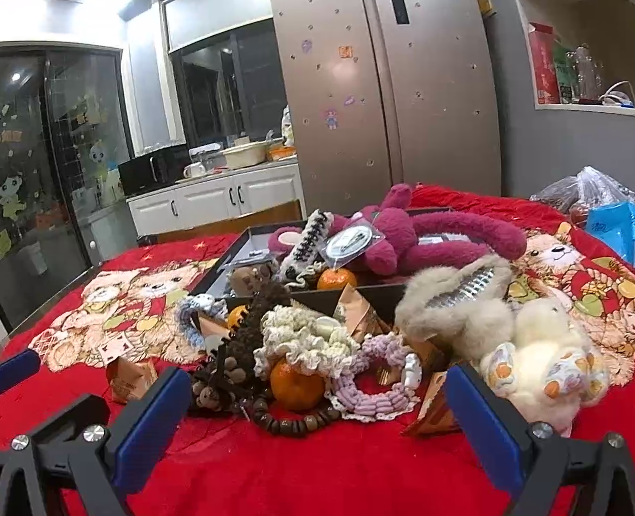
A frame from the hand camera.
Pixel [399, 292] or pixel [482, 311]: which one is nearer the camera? Pixel [482, 311] is nearer the lens.
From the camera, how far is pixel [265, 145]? Close to 186.9 cm.
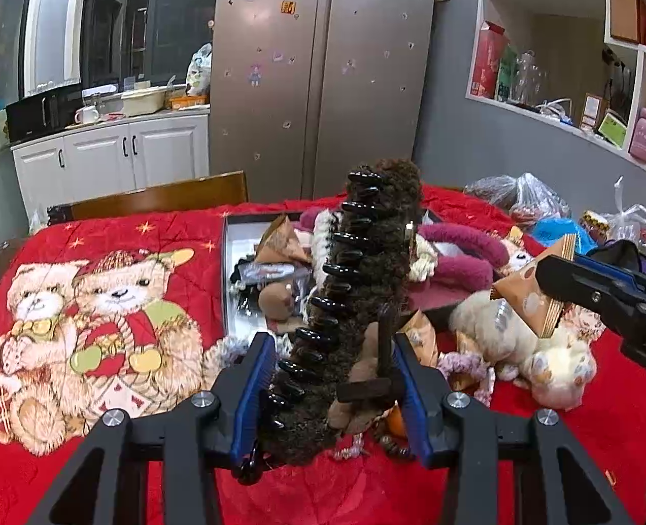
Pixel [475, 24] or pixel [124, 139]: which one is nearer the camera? Pixel [475, 24] is nearer the lens.
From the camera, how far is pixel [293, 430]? Close to 8.6 cm.
